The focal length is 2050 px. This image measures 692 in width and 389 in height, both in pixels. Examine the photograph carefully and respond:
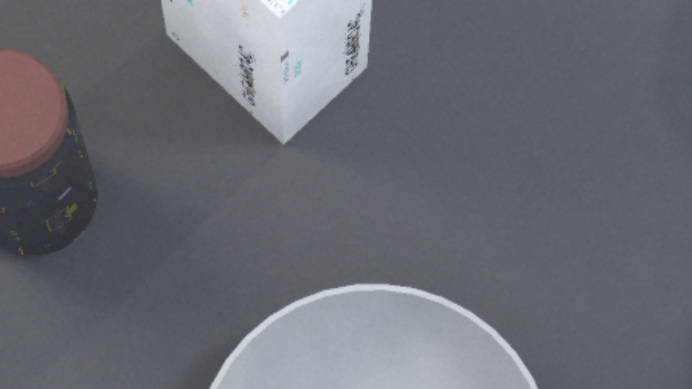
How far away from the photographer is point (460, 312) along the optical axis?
989 millimetres

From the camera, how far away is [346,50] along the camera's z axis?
1037 millimetres

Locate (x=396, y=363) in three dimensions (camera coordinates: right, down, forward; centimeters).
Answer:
(2.5, 8.4, 102.4)

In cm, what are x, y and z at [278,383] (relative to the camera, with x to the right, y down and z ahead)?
(-3.3, 9.3, 101.3)

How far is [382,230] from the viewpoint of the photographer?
1.061 meters

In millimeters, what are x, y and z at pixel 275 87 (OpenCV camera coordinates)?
(-35, -53, 1006)

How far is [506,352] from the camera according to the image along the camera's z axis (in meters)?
0.984

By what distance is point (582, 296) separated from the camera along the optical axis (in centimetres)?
105.1

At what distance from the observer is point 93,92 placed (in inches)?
42.62

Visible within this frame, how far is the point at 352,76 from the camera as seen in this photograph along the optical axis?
3.548ft

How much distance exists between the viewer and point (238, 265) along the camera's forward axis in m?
1.053

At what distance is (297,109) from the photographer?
41.15 inches
